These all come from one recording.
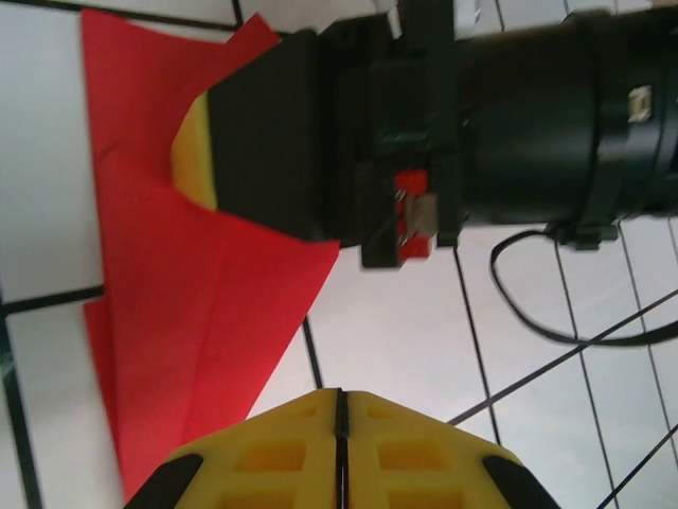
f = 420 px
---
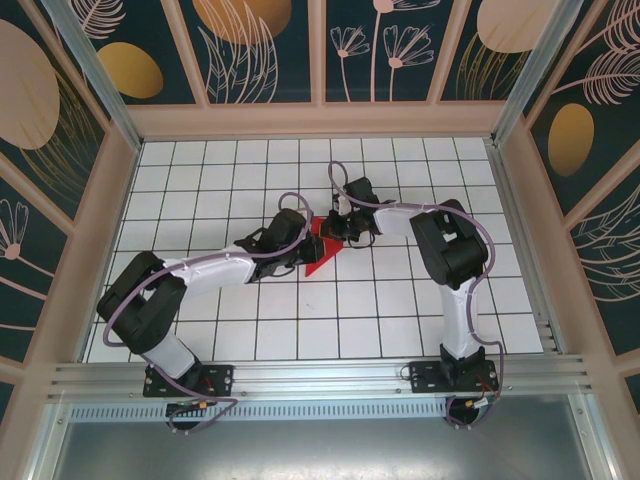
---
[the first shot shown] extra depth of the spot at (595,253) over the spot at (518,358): 66 mm
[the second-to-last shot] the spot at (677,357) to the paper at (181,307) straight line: 421 mm
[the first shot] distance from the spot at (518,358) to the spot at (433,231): 191 mm
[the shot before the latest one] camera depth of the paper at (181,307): 151 mm
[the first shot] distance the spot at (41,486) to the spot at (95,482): 14 mm
